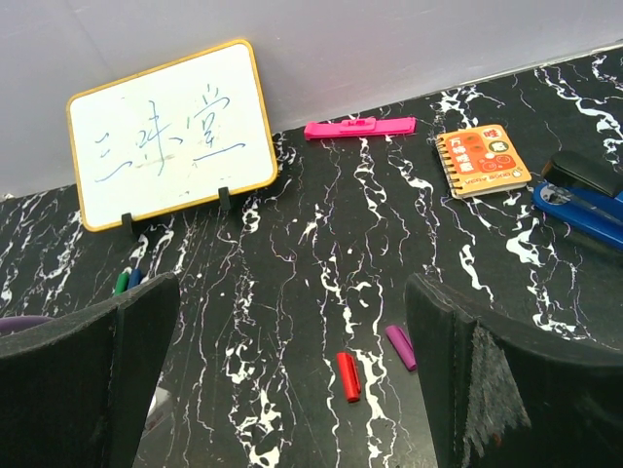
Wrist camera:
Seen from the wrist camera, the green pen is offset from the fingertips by 234 mm left.
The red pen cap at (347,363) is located 220 mm from the end effector's fingertips.
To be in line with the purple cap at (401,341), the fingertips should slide 89 mm right.
